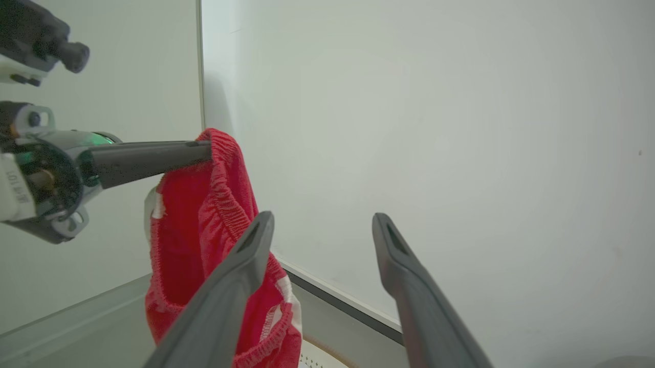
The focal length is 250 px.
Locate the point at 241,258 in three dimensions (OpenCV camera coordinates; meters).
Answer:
(-0.028, 0.018, 0.084)

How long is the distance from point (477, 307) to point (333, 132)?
1.836 ft

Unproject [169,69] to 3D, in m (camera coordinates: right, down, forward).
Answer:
(-0.498, -0.428, 0.772)

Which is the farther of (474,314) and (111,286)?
(111,286)

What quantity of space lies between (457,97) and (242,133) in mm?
735

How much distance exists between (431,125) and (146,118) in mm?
815

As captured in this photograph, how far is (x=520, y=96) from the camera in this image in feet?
1.401

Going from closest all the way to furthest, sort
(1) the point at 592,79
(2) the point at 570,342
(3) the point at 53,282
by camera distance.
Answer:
1. (1) the point at 592,79
2. (2) the point at 570,342
3. (3) the point at 53,282

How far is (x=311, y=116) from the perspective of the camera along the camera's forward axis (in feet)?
2.379

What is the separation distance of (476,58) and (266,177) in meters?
0.704

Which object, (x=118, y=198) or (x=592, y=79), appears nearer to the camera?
(x=592, y=79)

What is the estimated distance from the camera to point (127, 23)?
64.8 centimetres

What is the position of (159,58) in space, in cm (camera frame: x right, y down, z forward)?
(-51.1, -44.6, 74.2)

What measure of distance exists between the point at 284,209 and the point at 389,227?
0.820 m

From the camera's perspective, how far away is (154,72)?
741mm

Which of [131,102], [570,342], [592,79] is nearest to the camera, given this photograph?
[592,79]

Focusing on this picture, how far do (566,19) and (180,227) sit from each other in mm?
604

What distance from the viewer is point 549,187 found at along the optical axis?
43.0cm

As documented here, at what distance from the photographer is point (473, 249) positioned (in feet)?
1.754

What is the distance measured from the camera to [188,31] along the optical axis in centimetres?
79.3

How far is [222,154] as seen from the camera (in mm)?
165

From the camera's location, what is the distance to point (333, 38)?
0.621 metres

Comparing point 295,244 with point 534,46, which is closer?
point 534,46
